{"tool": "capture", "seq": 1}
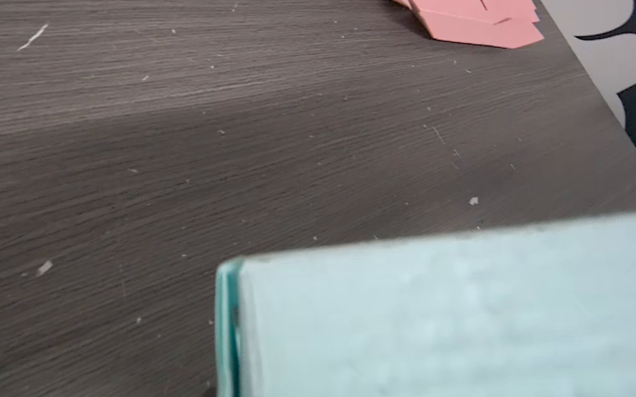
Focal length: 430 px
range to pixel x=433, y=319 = 0.07 meters
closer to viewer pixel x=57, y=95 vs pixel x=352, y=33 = pixel x=57, y=95
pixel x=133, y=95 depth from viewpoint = 0.23 meters
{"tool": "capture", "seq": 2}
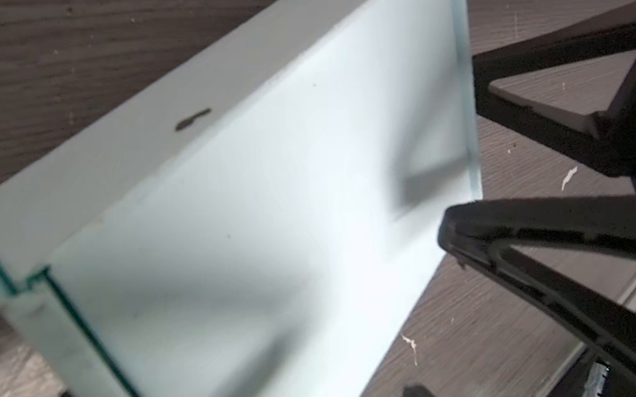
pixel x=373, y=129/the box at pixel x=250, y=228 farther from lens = pixel x=373, y=129
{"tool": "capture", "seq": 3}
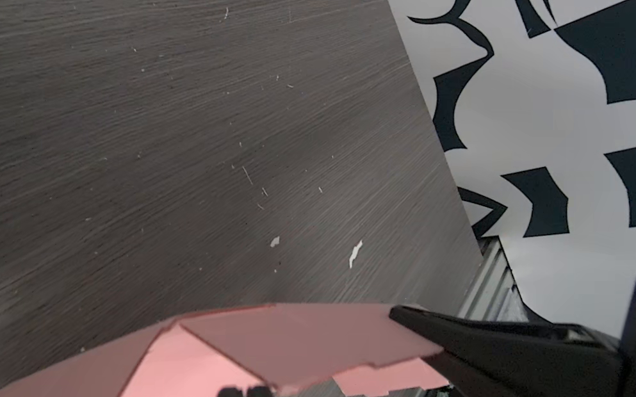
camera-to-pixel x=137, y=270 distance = 0.26 meters
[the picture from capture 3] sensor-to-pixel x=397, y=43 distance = 0.61 meters
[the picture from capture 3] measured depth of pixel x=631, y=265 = 0.66 meters
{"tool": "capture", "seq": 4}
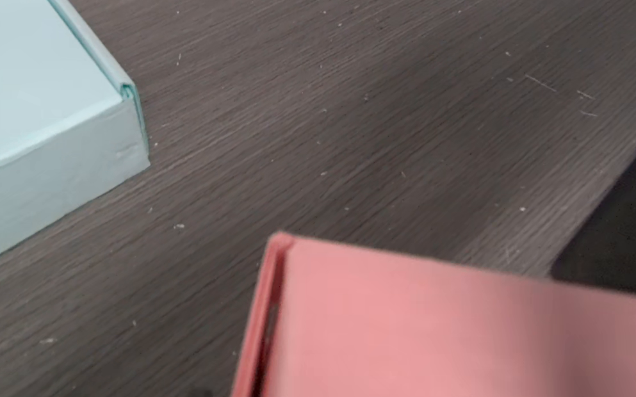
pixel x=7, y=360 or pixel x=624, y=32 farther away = pixel x=624, y=32
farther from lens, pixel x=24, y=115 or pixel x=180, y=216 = pixel x=180, y=216
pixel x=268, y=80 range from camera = 0.23 meters
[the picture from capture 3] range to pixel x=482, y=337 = 0.18 meters
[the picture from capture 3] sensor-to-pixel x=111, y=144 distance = 0.26 meters
